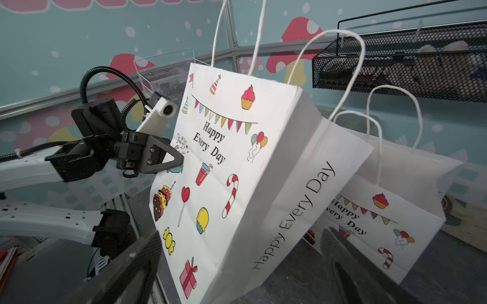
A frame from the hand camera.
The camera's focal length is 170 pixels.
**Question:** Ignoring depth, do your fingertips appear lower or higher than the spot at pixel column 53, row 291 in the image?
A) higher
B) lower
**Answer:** A)

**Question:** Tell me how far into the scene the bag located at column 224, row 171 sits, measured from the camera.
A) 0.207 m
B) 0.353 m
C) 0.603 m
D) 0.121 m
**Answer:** A)

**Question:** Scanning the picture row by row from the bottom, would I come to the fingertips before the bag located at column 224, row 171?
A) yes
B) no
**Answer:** A)

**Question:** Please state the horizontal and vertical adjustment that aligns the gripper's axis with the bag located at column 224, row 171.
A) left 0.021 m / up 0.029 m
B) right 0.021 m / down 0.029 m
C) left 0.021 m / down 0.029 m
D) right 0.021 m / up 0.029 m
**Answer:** C)

